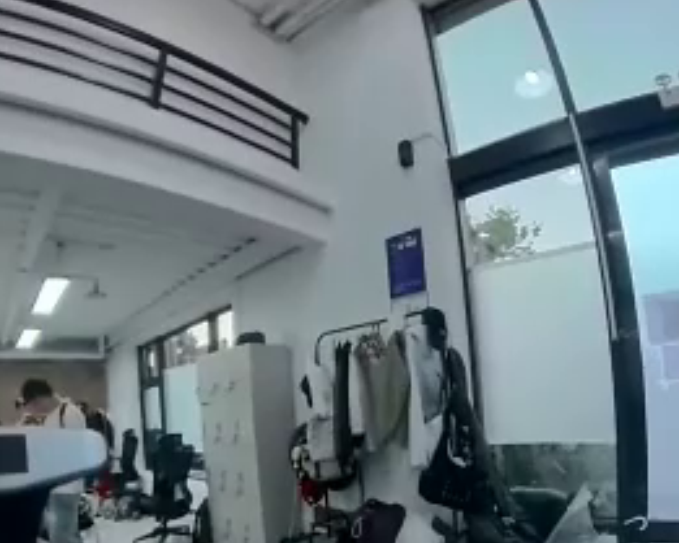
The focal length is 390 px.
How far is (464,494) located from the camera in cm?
175.3

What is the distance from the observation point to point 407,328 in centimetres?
212.2

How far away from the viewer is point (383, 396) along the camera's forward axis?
2049 millimetres

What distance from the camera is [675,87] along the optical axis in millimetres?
1866

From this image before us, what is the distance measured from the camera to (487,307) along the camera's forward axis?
2432 millimetres

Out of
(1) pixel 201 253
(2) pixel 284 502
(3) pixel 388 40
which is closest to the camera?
(2) pixel 284 502

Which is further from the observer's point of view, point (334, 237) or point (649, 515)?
point (334, 237)

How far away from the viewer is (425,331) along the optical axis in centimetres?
212.0

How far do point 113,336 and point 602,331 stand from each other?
5936 mm

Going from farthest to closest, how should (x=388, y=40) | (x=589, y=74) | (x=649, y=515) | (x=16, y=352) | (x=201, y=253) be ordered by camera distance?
(x=16, y=352)
(x=201, y=253)
(x=388, y=40)
(x=589, y=74)
(x=649, y=515)

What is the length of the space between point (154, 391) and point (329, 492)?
11.028ft

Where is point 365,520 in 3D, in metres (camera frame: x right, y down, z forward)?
(0.123, 1.283, 1.755)

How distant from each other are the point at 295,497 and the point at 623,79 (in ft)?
12.165

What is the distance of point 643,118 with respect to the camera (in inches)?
77.21

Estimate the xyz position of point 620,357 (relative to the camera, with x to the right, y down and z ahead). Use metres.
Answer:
(1.550, 0.389, 1.841)

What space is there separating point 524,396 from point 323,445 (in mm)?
1306

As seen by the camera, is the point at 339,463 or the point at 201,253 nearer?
the point at 339,463

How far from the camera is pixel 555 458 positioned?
197.2cm

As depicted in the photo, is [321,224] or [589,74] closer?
[589,74]

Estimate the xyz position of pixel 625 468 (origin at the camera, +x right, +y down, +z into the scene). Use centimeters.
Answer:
(160.3, 100.0, 166.0)

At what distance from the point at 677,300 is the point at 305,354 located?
249.4 cm

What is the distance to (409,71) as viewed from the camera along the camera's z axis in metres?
2.968

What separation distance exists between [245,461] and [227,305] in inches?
70.62
